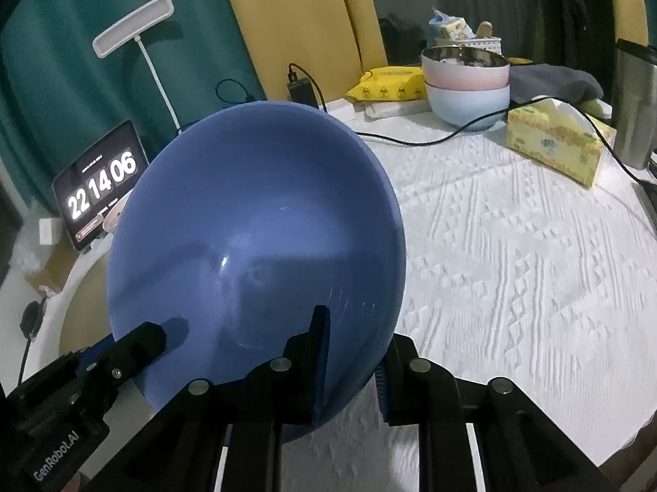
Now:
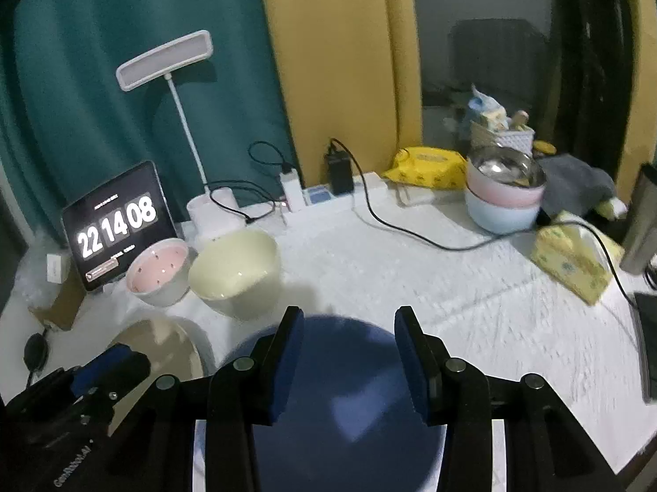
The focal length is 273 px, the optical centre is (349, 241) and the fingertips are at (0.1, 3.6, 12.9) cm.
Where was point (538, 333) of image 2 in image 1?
[524, 211]
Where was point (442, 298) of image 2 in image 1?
[403, 184]
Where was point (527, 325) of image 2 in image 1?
[508, 204]
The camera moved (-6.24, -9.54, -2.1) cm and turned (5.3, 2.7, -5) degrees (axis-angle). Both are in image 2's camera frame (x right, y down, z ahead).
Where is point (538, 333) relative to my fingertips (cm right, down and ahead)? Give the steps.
Match in image 1: (524, 211)
Lens distortion: too large to triangulate
Depth: about 23.4 cm
Right of the camera: about 20.8 cm
Down from the camera: about 10.1 cm
Offset = (right, down, depth) - fingertips = (20.8, 10.1, 23.4) - (0.1, 3.6, 12.9) = (20.7, 6.5, 10.5) cm
Would the fingertips close on that exact spot? no
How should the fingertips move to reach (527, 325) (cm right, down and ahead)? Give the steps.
Match in image 1: (508, 204)
Lens distortion: too large to triangulate
Depth: about 24.5 cm
Right of the camera: about 19.7 cm
Down from the camera: about 9.3 cm
Offset = (right, down, depth) - fingertips = (19.7, 9.3, 24.5) - (0.1, 3.6, 12.9) = (19.6, 5.7, 11.6) cm
Would the fingertips close on that exact spot? no
